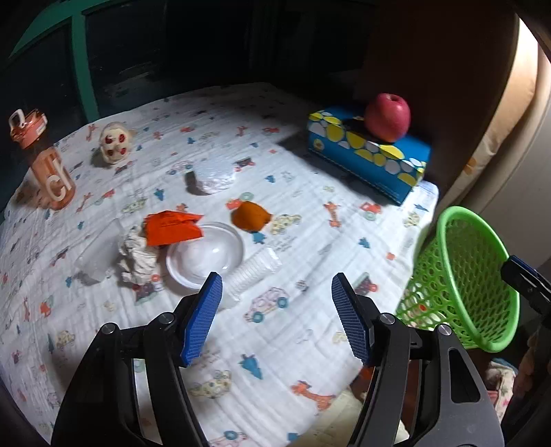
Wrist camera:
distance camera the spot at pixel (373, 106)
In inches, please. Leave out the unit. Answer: 11
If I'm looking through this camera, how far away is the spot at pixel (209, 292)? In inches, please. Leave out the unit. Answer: 4
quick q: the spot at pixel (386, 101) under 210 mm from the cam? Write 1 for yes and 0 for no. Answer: 0
